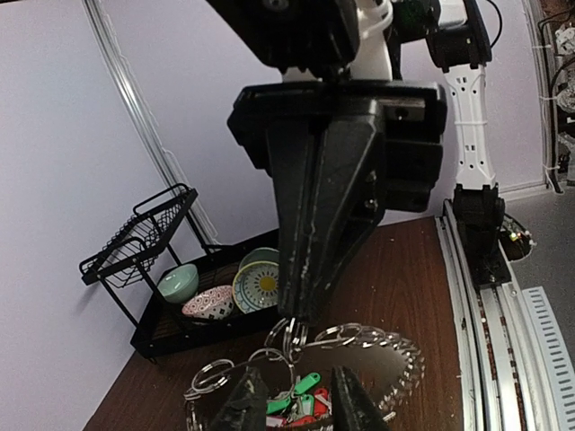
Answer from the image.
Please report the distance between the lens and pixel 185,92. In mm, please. roughly 720 mm
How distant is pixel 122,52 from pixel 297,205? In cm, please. roughly 91.0 cm
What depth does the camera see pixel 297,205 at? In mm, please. roughly 111 mm
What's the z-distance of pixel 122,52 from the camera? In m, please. roughly 0.684 m
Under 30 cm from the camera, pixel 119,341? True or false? false
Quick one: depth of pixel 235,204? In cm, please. roughly 88.3 cm
